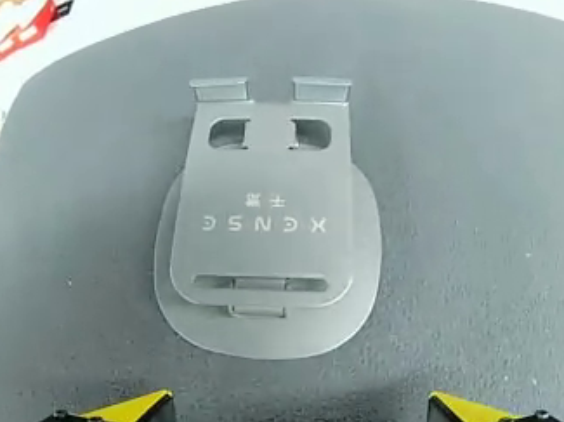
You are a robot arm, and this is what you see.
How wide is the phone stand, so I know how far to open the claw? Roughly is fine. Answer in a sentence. I'd estimate 8 cm.
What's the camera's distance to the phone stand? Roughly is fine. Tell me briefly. Approximately 12 cm.
